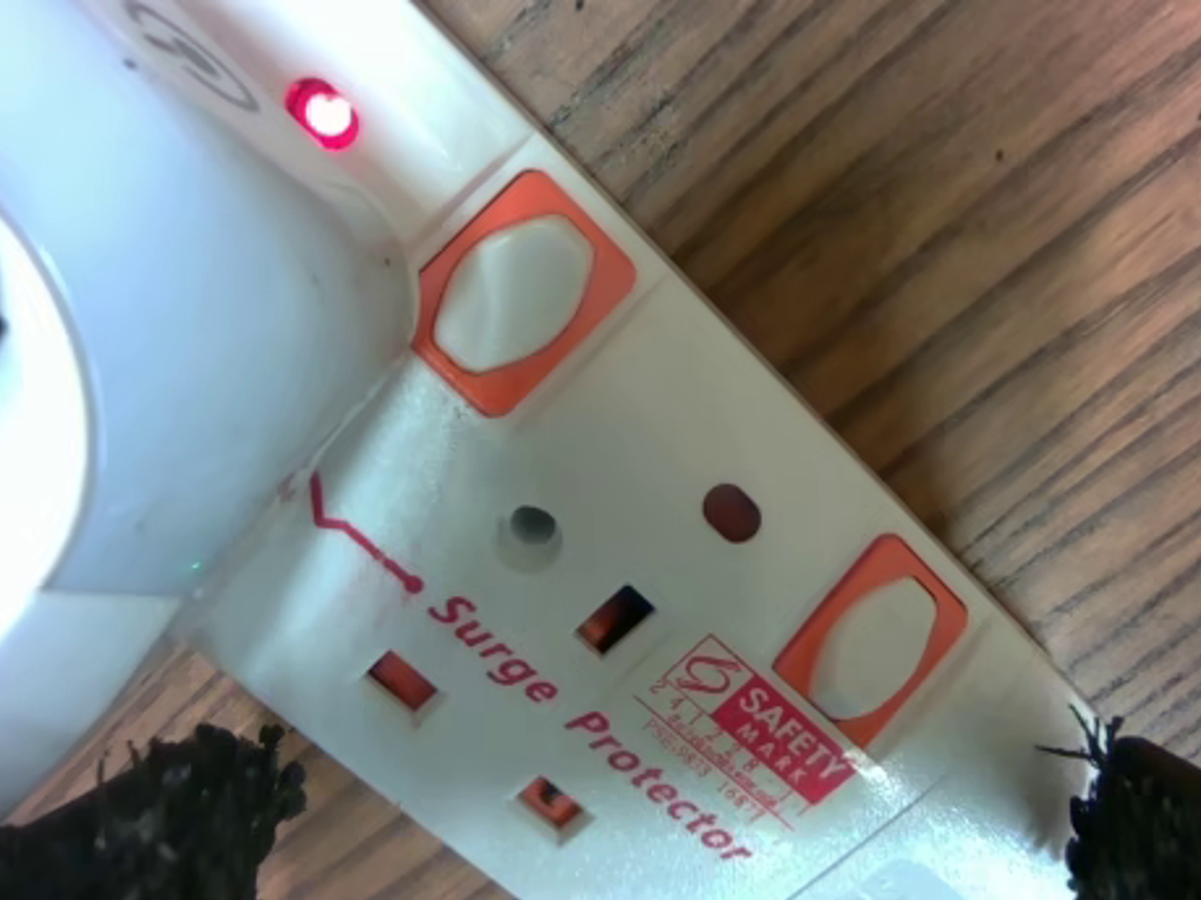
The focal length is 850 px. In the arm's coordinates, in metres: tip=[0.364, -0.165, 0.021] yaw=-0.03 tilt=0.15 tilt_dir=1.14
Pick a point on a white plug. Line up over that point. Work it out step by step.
White plug: at (40, 393)
Spot straight below the gripper: (684, 774)
Error right in the picture ~ -0.039 m
Error up in the picture ~ 0.050 m
Picture right, in the arm's axes = (cos(yaw), sin(yaw)) = (cos(-0.03), sin(-0.03)) = (1.000, -0.030)
Picture up, in the arm's axes = (-sin(yaw), cos(yaw)) = (0.030, 1.000)
Move = error right * picture right + error up * picture up = -0.039 * (1.000, -0.030) + 0.050 * (0.030, 1.000) = (-0.037, 0.051) m
Target = tip + move = (0.364, -0.165) + (-0.037, 0.051) = (0.327, -0.114) m
Length of the move = sqrt((-0.037)**2 + 0.051**2) = 0.063 m
Already lined up (within 0.02 m)? 0.063 >= 0.02, so no
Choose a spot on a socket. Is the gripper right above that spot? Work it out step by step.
Socket: at (644, 616)
Spot straight below the gripper: (684, 774)
Error right in the picture ~ -0.005 m
Error up in the picture ~ 0.019 m
Picture right, in the arm's axes = (cos(yaw), sin(yaw)) = (cos(-0.03), sin(-0.03)) = (1.000, -0.030)
Picture up, in the arm's axes = (-sin(yaw), cos(yaw)) = (0.030, 1.000)
Move = error right * picture right + error up * picture up = -0.005 * (1.000, -0.030) + 0.019 * (0.030, 1.000) = (-0.004, 0.019) m
Target = tip + move = (0.364, -0.165) + (-0.004, 0.019) = (0.360, -0.146) m
Length of the move = sqrt((-0.004)**2 + 0.019**2) = 0.019 m
Lined up (within 0.02 m)? 0.019 < 0.02, so yes
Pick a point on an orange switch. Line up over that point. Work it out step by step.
Orange switch: at (524, 291)
Spot straight below the gripper: (684, 774)
Error right in the picture ~ -0.016 m
Error up in the picture ~ 0.053 m
Picture right, in the arm's axes = (cos(yaw), sin(yaw)) = (cos(-0.03), sin(-0.03)) = (1.000, -0.030)
Picture up, in the arm's axes = (-sin(yaw), cos(yaw)) = (0.030, 1.000)
Move = error right * picture right + error up * picture up = -0.016 * (1.000, -0.030) + 0.053 * (0.030, 1.000) = (-0.014, 0.053) m
Target = tip + move = (0.364, -0.165) + (-0.014, 0.053) = (0.350, -0.112) m
Length of the move = sqrt((-0.014)**2 + 0.053**2) = 0.055 m
Already lined up (within 0.02 m)? 0.055 >= 0.02, so no
